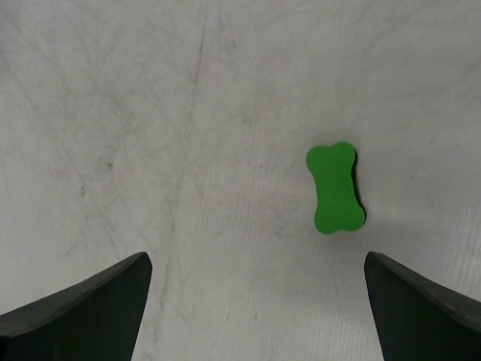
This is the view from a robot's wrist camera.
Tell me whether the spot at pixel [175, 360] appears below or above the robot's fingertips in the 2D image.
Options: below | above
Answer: below
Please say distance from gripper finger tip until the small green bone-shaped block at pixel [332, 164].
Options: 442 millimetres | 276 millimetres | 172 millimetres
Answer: 172 millimetres
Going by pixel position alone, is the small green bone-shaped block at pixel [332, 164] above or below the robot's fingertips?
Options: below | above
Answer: above
